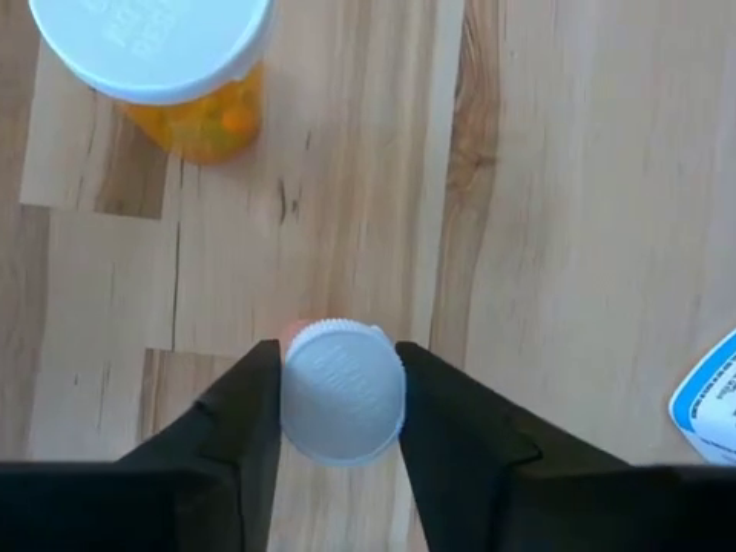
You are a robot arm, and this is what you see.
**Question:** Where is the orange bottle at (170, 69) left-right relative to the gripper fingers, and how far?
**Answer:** Close to 33 mm to the left.

